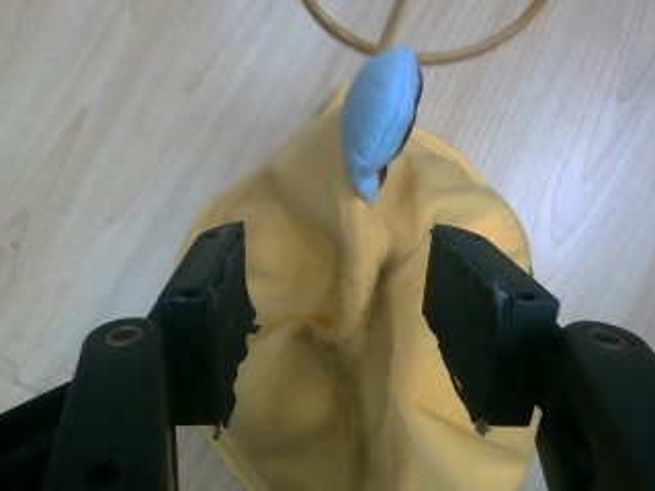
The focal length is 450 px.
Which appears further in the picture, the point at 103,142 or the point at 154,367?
the point at 103,142

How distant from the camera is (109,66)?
0.266 m

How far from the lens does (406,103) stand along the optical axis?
0.106 m

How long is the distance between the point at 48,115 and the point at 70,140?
2.3cm

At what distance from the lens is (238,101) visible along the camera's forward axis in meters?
0.261

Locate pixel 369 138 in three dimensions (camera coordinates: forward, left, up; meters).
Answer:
(0.107, -0.010, 0.026)

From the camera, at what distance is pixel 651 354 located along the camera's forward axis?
0.068 metres

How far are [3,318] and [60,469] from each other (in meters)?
0.253

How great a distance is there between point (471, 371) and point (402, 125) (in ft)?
0.188

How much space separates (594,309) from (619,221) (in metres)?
0.049

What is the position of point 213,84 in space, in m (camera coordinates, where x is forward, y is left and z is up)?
(0.263, 0.069, 0.097)

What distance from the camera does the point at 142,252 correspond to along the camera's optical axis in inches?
9.76

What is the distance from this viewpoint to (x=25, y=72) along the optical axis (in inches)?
10.49

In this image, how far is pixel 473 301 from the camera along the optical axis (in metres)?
0.085

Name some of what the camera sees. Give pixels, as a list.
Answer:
- yellow hat [344,359]

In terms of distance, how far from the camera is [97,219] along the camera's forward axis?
0.824 feet

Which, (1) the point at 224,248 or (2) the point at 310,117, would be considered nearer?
(1) the point at 224,248

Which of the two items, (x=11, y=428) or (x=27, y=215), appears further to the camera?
(x=27, y=215)
